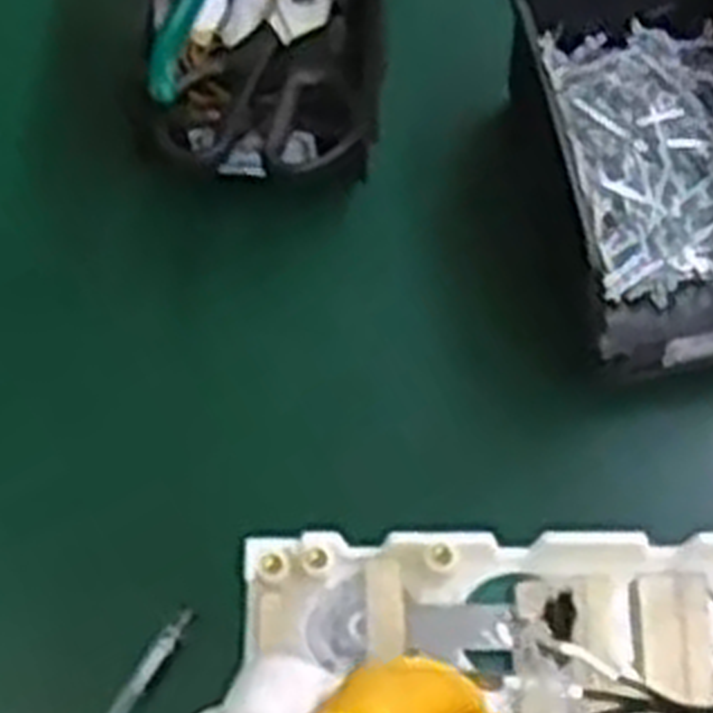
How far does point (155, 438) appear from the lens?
62.4cm

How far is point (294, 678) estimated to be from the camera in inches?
13.78

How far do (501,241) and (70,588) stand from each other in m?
0.23

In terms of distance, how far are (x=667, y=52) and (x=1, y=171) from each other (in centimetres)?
29.5

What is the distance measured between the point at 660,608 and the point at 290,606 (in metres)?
0.10

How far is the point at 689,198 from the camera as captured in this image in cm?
64.3

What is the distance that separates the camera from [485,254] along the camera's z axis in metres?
0.64

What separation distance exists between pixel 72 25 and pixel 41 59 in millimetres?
23

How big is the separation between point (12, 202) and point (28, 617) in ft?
0.60

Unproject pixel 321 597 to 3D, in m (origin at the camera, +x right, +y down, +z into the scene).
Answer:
(-0.010, 0.068, 0.418)

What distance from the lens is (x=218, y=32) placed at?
0.70 metres

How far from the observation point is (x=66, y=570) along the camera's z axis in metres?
0.60

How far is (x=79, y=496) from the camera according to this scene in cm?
61.3

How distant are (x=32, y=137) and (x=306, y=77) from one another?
0.13 metres

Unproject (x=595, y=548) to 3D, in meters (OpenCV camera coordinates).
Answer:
(0.067, 0.054, 0.419)

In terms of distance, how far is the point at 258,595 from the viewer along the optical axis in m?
0.42

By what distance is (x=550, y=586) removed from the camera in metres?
0.42

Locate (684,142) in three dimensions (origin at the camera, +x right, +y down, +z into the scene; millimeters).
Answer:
(141, -92, 652)
